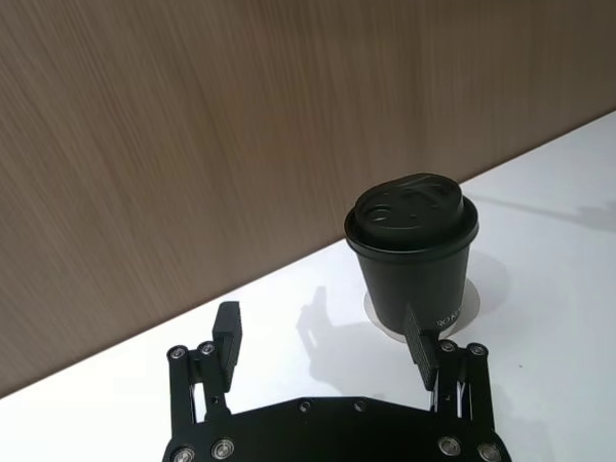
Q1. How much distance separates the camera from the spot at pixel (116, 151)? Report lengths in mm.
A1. 320

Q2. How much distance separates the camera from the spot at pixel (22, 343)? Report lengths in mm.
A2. 345

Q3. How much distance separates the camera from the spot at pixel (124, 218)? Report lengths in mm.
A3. 343

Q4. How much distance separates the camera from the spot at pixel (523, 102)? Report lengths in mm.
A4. 503

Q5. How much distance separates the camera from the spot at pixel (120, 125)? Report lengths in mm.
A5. 314

